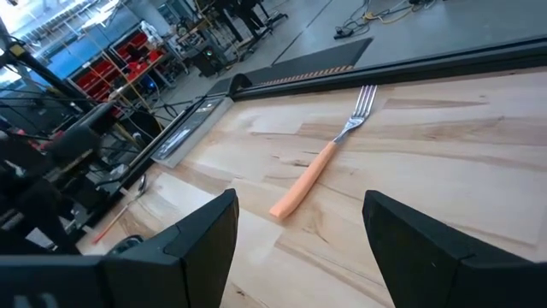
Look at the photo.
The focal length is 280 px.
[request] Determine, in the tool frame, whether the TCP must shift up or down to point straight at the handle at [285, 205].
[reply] down
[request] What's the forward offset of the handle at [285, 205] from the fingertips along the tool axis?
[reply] 15.8 cm
